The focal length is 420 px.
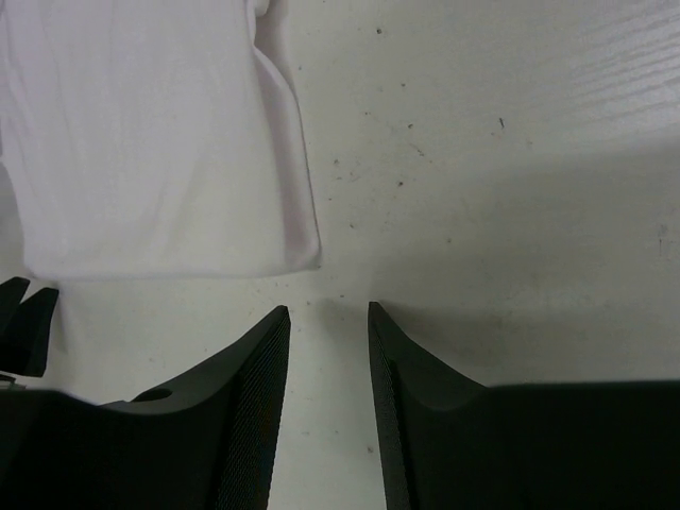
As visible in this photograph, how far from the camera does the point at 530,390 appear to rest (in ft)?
0.110

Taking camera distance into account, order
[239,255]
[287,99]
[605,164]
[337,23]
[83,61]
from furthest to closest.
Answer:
[83,61] > [239,255] > [287,99] > [337,23] > [605,164]

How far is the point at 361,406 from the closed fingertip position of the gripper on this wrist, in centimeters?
4.3

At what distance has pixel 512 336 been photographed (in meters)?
0.120

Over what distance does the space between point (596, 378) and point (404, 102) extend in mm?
94

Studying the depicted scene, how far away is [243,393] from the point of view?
86 millimetres

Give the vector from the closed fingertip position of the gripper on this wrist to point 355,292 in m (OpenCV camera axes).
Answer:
(0.010, -0.007, 0.005)

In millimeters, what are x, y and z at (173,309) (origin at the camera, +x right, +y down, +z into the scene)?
(-98, 30, 244)

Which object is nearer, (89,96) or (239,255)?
(239,255)

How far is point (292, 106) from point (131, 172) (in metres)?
0.138

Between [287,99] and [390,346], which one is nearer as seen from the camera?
[390,346]

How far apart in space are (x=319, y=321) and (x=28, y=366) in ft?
1.095

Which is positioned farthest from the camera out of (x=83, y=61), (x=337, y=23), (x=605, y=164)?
(x=83, y=61)

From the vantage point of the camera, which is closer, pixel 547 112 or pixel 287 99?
pixel 547 112

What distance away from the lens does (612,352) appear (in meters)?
0.105

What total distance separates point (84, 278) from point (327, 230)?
0.872 feet

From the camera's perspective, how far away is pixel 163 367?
0.270m

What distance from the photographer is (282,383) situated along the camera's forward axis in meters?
0.134

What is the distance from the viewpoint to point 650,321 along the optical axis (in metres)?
0.098

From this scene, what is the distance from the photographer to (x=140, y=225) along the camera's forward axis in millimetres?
249

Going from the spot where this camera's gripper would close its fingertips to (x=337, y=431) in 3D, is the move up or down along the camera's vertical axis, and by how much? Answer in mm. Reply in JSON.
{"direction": "down", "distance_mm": 54}

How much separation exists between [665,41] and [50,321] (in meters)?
0.456

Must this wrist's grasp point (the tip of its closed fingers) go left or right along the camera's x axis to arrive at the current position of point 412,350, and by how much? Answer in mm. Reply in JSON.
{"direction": "right", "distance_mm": 22}

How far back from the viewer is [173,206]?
221mm

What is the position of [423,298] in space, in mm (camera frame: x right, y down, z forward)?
(27, 13, 136)

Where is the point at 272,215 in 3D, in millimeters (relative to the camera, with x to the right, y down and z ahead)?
(-29, -18, 174)

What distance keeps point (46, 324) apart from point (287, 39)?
1.183 feet
